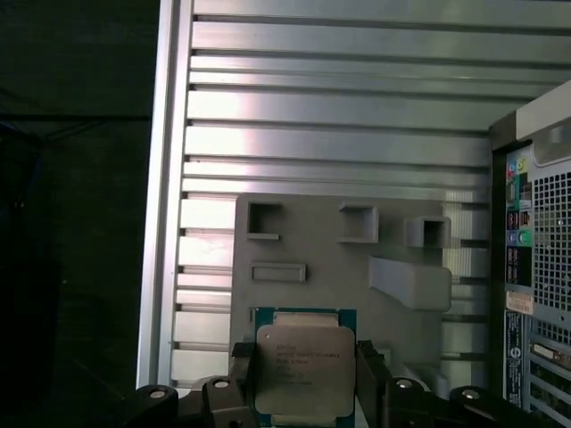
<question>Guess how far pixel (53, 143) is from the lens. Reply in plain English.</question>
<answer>Its depth is about 124.7 cm.</answer>
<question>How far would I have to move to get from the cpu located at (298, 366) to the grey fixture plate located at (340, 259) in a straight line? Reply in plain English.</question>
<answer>The distance is about 22.6 cm.</answer>
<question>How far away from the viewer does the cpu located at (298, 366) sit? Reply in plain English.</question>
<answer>It's about 15.1 cm away.</answer>
